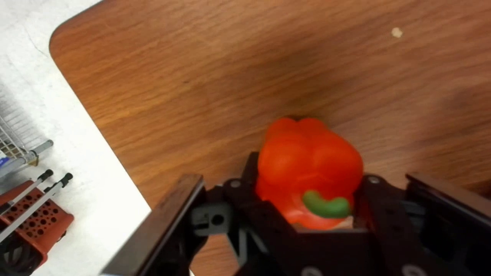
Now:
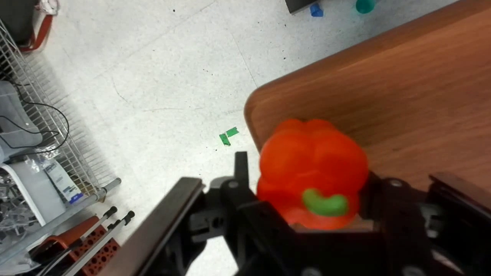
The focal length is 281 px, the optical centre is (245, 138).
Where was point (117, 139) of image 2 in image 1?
[43, 98]
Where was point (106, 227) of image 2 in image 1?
[43, 190]
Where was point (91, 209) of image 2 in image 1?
[24, 173]
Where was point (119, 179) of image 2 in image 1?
[50, 141]
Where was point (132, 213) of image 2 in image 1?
[69, 175]
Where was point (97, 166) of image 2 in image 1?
[24, 128]
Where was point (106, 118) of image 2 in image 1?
[26, 75]
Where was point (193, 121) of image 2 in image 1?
hidden
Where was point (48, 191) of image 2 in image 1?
out of view
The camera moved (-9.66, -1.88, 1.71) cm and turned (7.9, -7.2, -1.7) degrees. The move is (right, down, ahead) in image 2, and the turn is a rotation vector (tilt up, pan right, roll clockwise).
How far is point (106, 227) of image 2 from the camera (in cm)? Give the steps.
Match in image 1: (43, 190)
Lens distortion: small
With the camera's turn undone = (43, 190) rotated by (-7.9, 7.2, 1.7) degrees = (85, 220)
Disparity in x = 85 - 106 = -21 px
Pixels from centre = 85 - 245 = -160 px
Depth = (focal length * move right - pixels from centre * move ahead) / disparity = (281 * (-9.66) - (-160) * 1.71) / (-21) = (-2714.46 - (-273.6)) / (-21) = -2440.86 / (-21) = 116.2 cm
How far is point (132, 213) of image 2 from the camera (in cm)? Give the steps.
Match in image 1: (69, 175)
Lens distortion: small
With the camera's turn undone = (69, 175) rotated by (-7.9, 7.2, 1.7) degrees = (110, 207)
Disparity in x = 110 - 132 = -22 px
Pixels from centre = 110 - 245 = -135 px
Depth = (focal length * move right - pixels from centre * move ahead) / disparity = (281 * (-9.66) - (-135) * 1.71) / (-22) = (-2714.46 - (-230.85)) / (-22) = -2483.61 / (-22) = 112.9 cm
